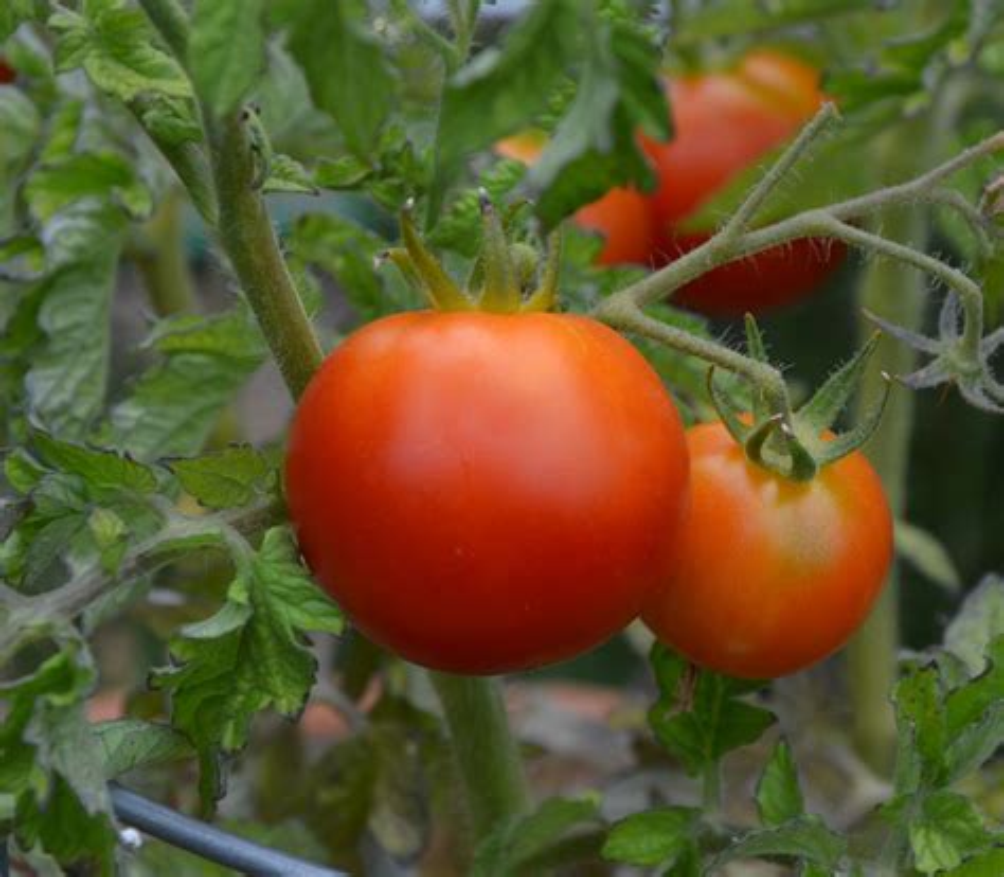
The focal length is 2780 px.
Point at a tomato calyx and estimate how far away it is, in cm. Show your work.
Location: (488, 274)
Endpoints: (382, 255), (558, 280)
Size in the image = sqrt((558 - 382)^2 + (280 - 255)^2) = 178 px
Actual size ≈ 3.2 cm
Distance from the camera = focal length * actual size / size in the image = 2780 * 3.2 / 178 = 50.0 cm
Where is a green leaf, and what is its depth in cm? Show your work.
Location: (246, 653)
Endpoints: (204, 797), (295, 549)
Size in the image = sqrt((295 - 204)^2 + (797 - 549)^2) = 264 px
Actual size ≈ 4.7 cm
Distance from the camera = focal length * actual size / size in the image = 2780 * 4.7 / 264 = 49.5 cm
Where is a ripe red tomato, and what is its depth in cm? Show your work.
Location: (486, 486)
Endpoints: (287, 473), (685, 494)
Size in the image = sqrt((685 - 287)^2 + (494 - 473)^2) = 399 px
Actual size ≈ 7.0 cm
Distance from the camera = focal length * actual size / size in the image = 2780 * 7.0 / 399 = 48.8 cm
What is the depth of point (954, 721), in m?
0.54
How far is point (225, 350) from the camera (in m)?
0.62
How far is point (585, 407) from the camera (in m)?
0.48
